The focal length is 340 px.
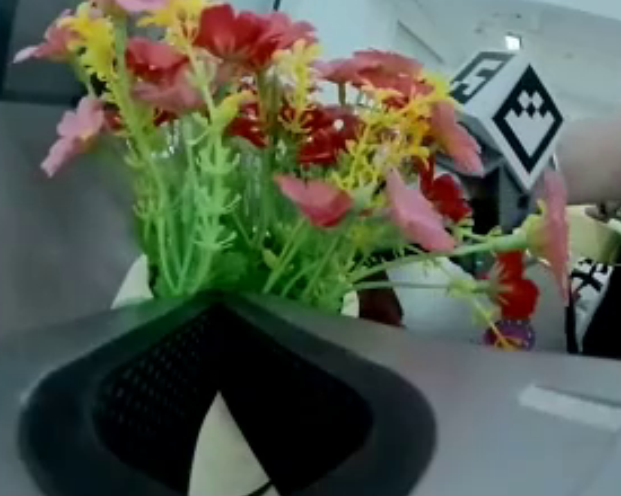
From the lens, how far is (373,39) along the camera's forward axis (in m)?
4.06

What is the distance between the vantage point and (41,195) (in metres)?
0.25

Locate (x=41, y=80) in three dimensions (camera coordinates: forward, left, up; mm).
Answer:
(1667, 1841, 1061)

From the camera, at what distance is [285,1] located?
9.114 feet

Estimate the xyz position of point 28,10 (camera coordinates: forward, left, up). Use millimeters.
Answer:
(1304, 1774, 1421)

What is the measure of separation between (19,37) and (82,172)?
2252 mm

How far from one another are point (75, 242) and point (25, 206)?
2.66 inches

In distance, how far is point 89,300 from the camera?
0.646ft

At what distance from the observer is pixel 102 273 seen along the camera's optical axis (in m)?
0.22

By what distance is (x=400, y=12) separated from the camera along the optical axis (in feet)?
14.14

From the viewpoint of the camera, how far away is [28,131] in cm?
33.5

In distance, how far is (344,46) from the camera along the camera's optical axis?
3622mm

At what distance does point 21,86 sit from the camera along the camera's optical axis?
1.58 m

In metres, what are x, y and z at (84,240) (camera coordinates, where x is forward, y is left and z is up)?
(0.238, 0.176, -0.004)
